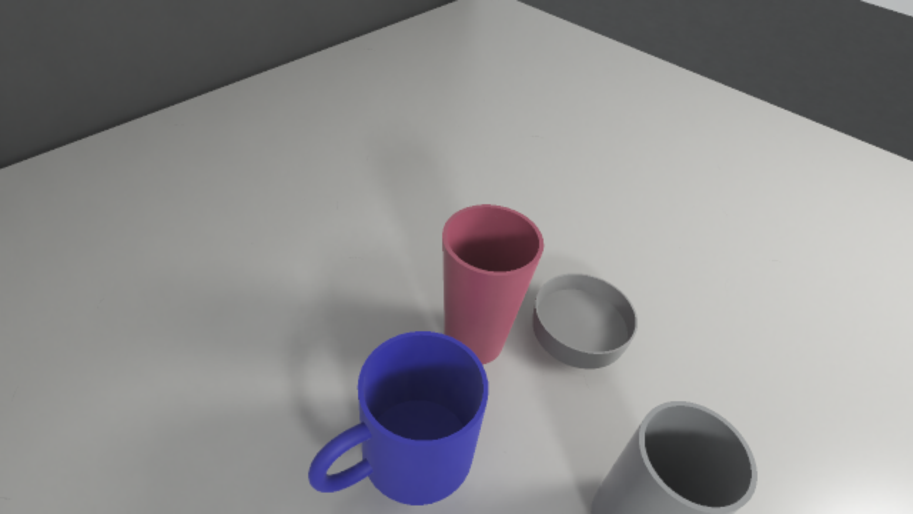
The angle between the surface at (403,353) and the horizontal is 90 deg.
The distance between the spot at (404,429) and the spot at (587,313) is 7 inches.
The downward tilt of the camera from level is 45 deg.
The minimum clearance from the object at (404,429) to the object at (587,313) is 4 inches.
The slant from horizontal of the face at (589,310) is 0 deg.
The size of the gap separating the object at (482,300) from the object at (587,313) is 1 inch.
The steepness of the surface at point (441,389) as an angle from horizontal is 90 deg.
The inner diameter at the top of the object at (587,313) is 3 inches.
